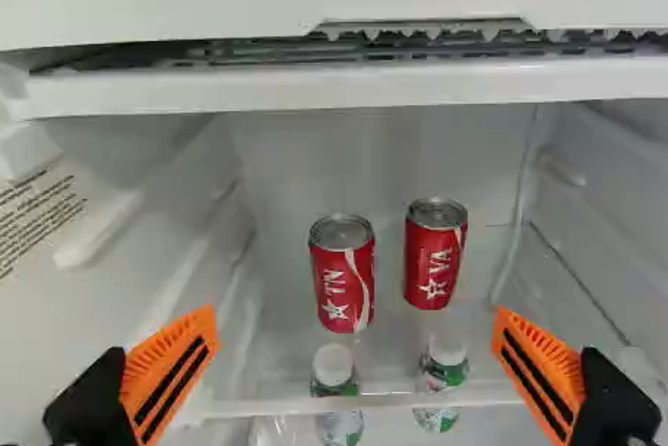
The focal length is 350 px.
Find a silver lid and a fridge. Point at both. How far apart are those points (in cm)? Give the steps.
Silver lid: pixel (339, 230), depth: about 30.3 cm
Fridge: pixel (148, 72), depth: about 14.3 cm
Offset in the image plane: about 9.4 cm
Depth offset = 30.3 - 14.3 = 16.0 cm
Straight-line distance = sqrt(offset in the image plane^2 + depth offset^2) = sqrt(9.4^2 + 16.0^2) = 18.6 cm
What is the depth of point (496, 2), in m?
0.127
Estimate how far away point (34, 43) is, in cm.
12.2
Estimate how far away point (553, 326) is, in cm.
42.9
